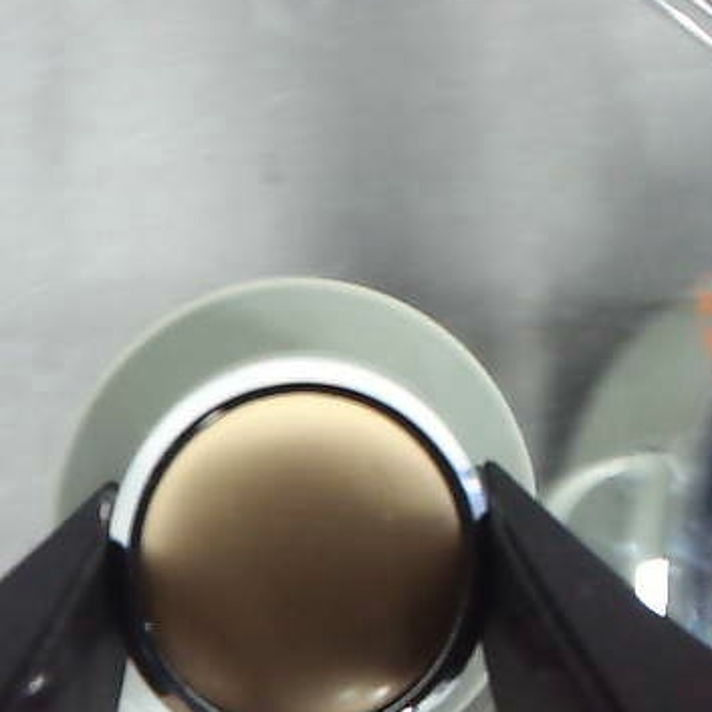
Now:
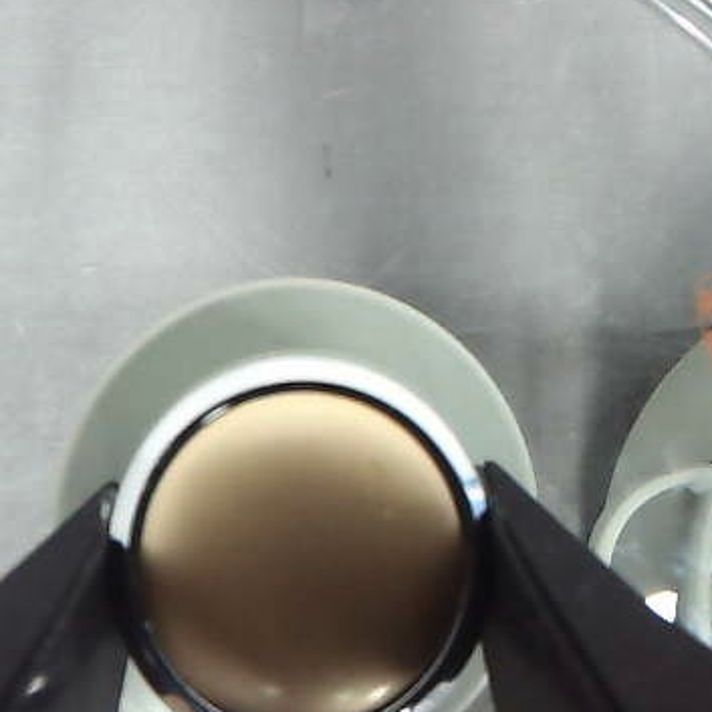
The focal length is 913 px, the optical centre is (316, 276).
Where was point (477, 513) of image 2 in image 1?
on the gripper
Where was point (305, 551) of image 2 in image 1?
moved
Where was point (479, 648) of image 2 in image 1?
on the gripper
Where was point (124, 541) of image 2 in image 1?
on the gripper
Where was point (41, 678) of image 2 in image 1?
on the gripper
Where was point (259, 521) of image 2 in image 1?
moved
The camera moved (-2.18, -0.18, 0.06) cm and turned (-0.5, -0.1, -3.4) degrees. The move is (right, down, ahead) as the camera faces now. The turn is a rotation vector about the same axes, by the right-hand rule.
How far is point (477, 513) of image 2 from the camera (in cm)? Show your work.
Match in image 1: it moves with the camera, so can't triangulate
Depth ≈ 11.1 cm
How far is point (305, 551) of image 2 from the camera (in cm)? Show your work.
Match in image 1: it moved, so can't triangulate
Depth ≈ 10.5 cm
